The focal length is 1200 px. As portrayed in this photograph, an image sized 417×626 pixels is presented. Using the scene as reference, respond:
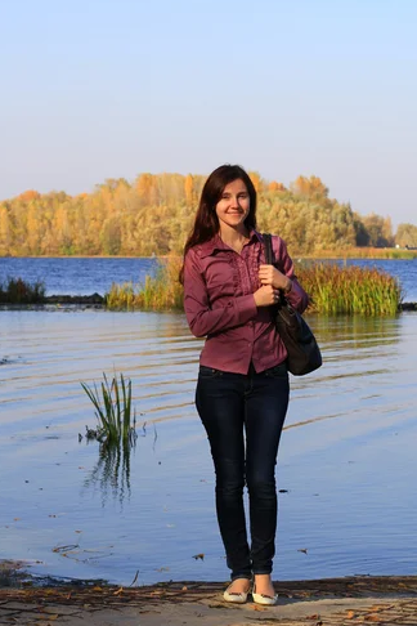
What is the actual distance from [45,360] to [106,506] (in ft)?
37.9

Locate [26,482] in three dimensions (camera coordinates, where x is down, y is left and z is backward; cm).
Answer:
(137, 148, -975)

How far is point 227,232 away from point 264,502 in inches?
52.6

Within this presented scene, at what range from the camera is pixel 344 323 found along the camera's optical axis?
98.8 ft

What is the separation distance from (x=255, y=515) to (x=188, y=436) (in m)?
6.36

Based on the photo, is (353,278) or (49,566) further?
(353,278)

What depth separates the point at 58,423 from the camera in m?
12.9

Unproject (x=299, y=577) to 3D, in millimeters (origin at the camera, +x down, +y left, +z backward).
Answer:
(1546, -531, -7003)

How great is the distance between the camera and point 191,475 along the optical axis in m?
10.1

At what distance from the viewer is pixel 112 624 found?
5.05 metres

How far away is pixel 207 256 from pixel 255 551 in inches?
57.2

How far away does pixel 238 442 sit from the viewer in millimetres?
5822

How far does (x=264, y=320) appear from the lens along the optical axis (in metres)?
5.81

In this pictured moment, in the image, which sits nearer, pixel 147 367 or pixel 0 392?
pixel 0 392

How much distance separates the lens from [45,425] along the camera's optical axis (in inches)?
502

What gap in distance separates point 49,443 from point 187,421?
1944 mm

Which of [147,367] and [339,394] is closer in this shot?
[339,394]

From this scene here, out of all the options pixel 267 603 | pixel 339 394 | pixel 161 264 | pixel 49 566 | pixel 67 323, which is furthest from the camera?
pixel 161 264

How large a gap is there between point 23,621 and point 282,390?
166 cm

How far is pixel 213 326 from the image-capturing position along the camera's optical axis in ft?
18.8

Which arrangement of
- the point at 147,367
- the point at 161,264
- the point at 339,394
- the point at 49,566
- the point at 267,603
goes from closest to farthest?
the point at 267,603 → the point at 49,566 → the point at 339,394 → the point at 147,367 → the point at 161,264

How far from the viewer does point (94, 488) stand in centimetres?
959

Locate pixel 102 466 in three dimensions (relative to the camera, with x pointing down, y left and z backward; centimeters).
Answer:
(135, 93, -1051)
